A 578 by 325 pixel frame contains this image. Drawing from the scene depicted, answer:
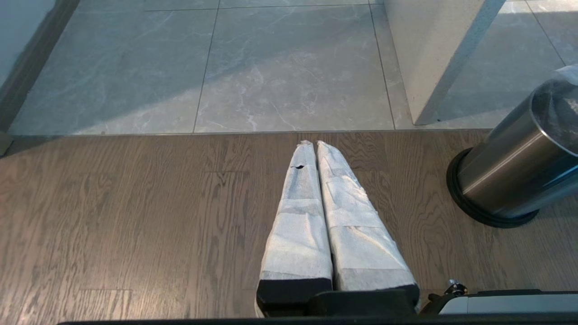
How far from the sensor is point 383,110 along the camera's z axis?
2.974 ft

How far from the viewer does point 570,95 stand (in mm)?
485

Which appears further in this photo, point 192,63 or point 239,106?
point 192,63

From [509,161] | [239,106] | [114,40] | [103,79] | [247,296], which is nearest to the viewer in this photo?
[509,161]

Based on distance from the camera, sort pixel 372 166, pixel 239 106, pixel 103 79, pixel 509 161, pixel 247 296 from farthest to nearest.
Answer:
pixel 103 79
pixel 239 106
pixel 372 166
pixel 247 296
pixel 509 161

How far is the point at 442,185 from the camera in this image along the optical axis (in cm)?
78.2

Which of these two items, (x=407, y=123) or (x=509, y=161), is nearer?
(x=509, y=161)

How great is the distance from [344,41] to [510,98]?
57.2 cm

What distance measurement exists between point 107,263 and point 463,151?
3.145ft

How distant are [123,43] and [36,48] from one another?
10.80 inches

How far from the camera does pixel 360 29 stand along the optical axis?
3.582 feet

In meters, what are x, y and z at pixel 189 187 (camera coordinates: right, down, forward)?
(-0.264, 0.052, 0.803)

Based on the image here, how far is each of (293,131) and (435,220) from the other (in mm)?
454

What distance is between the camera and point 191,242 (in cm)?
73.2

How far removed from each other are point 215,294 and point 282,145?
0.428 metres

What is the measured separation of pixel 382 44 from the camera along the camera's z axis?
1045 millimetres

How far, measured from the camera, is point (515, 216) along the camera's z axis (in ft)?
2.295

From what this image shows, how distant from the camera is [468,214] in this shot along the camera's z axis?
2.419 feet

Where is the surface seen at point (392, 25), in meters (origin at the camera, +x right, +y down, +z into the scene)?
(0.385, -0.523, 1.064)

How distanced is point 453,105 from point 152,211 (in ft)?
3.063

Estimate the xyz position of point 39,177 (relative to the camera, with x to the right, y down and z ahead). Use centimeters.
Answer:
(-70.0, 2.6, 83.1)

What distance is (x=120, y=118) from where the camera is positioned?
922 millimetres

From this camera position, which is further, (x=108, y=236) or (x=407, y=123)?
(x=407, y=123)
